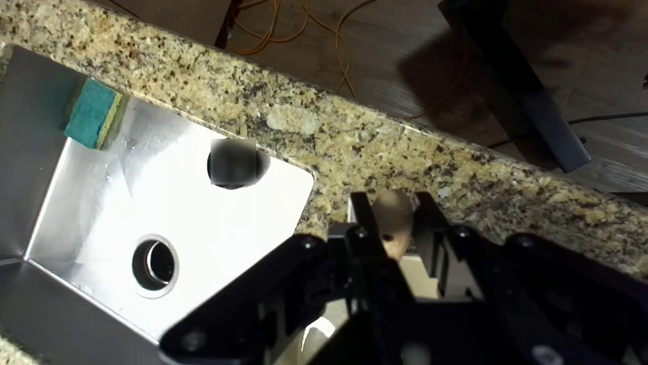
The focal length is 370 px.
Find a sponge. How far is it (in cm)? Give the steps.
Position in the image: (95, 108)
Opposite edges: (74, 106), (112, 124)
Apparent span = √((112 - 74)² + (124 - 106)²) = 42 px
Real span ≈ 7.8 cm
Distance from the camera = focal length × real span / apparent span = 370 × 7.8 / 42 = 68.7 cm
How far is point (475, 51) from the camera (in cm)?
119.2
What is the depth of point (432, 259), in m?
0.14
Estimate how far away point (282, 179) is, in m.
0.59
